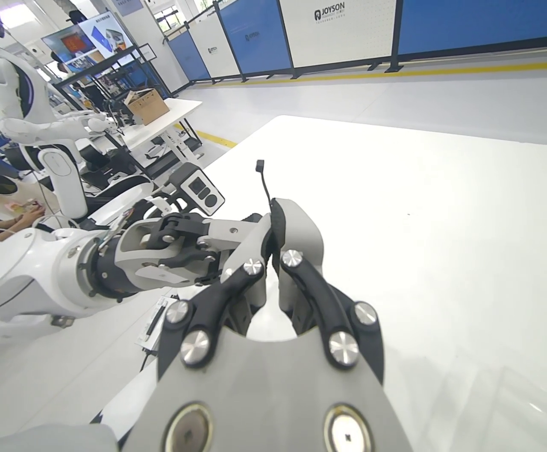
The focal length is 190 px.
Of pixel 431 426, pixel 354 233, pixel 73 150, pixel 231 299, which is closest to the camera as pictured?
pixel 231 299

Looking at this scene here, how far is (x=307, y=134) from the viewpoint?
1.741ft

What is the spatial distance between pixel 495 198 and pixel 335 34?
2678mm

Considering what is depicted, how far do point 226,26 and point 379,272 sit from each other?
159.25 inches

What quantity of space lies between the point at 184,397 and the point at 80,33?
15.834 feet

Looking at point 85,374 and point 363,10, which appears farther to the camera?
point 363,10

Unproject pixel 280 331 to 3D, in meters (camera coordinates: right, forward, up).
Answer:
(-0.010, 0.263, -0.166)

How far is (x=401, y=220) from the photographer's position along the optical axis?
30.2 centimetres

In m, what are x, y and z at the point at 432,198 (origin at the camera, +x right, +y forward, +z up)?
(0.235, 0.307, 0.021)

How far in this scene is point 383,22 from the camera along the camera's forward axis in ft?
5.912

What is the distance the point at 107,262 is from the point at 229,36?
403.3 centimetres

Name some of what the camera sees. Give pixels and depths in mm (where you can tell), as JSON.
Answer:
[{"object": "black zip tie", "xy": [263, 184]}, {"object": "white table", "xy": [405, 193], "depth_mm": 328}]

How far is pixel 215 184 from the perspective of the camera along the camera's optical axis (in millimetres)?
526

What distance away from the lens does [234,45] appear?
3.052 metres

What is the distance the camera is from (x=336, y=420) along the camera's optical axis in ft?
0.150

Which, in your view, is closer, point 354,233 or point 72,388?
point 354,233

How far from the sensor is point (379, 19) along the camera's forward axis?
1802 millimetres

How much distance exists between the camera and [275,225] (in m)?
0.108
